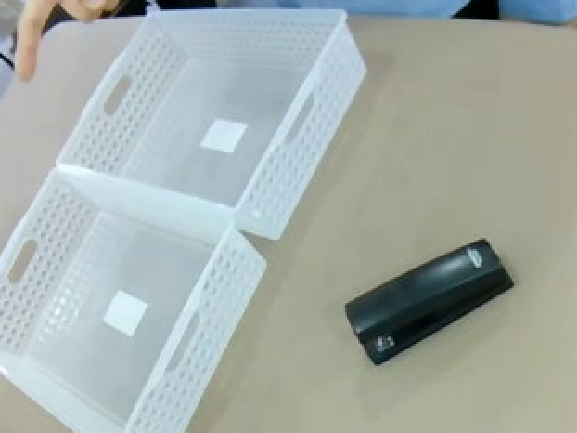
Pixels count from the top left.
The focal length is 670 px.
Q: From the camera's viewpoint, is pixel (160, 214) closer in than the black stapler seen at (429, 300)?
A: nope
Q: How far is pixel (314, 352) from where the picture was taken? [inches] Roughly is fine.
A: It's 21 in away.
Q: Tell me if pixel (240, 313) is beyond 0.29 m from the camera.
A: yep
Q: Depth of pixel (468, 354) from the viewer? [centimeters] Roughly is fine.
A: Depth: 46 cm.
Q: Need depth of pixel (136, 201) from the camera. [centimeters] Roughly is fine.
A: That's 64 cm.
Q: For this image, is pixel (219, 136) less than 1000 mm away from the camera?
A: yep
